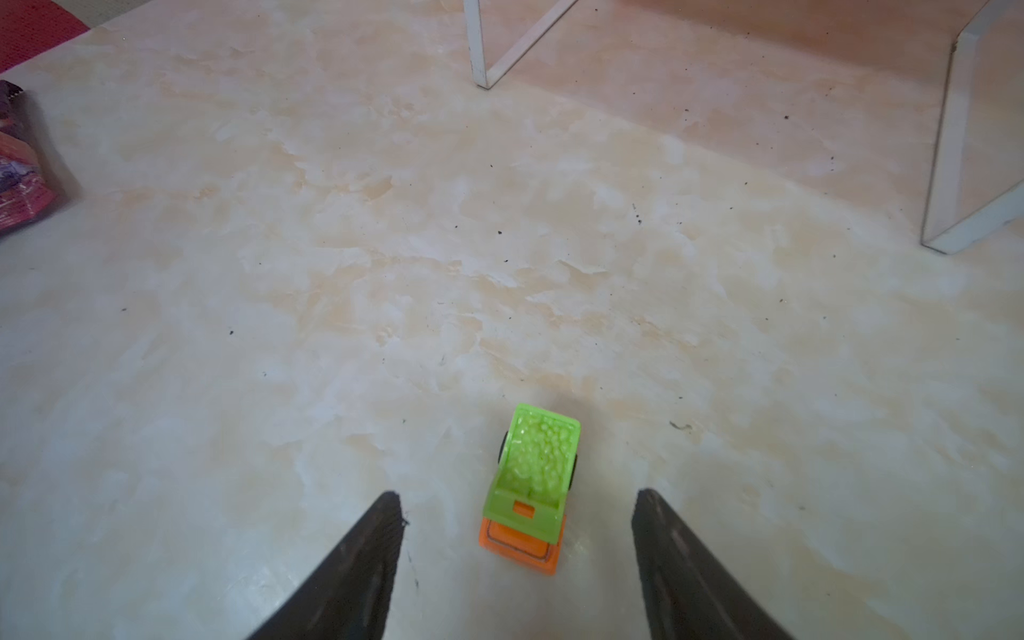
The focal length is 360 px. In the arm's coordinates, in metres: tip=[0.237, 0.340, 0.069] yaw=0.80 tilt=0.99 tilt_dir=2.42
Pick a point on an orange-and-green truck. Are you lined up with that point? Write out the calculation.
Orange-and-green truck: at (541, 460)
Spot straight below the gripper: (520, 516)
Gap right in the image: about 0.007 m
Gap up in the image: about 0.015 m
Image right, in the arm's axes = (cos(yaw), sin(yaw)) = (cos(0.80), sin(0.80)) = (0.697, 0.717)
Image up, in the arm's axes = (-sin(yaw), cos(yaw)) = (-0.717, 0.697)
Move = gap right * image right + gap up * image up = 0.007 * (0.697, 0.717) + 0.015 * (-0.717, 0.697) = (-0.006, 0.015) m
New position = tip + move = (0.237, 0.340) + (-0.006, 0.015) = (0.231, 0.355) m
Length of the move = sqrt((-0.006)^2 + 0.015^2) = 0.016 m
Lined up (within 0.02 m)? 0.016 < 0.02, so yes
